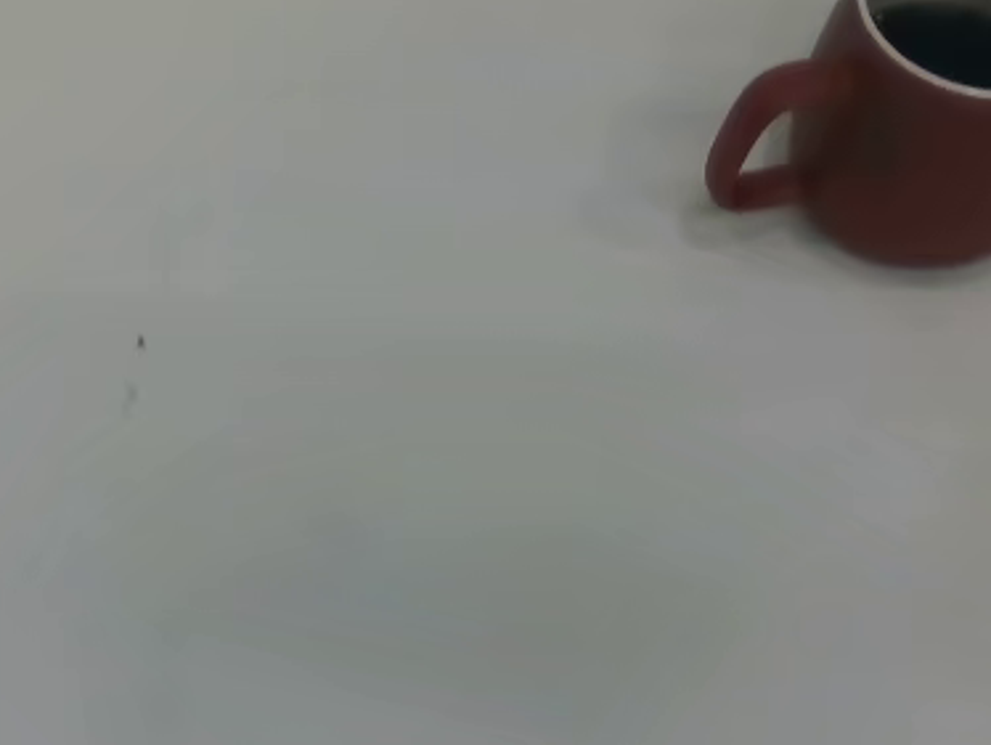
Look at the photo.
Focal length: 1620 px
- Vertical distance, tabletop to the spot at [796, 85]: 77mm
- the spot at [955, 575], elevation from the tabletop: 0mm
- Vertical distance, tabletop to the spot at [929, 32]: 59mm
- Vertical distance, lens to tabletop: 482mm
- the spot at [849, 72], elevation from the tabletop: 80mm
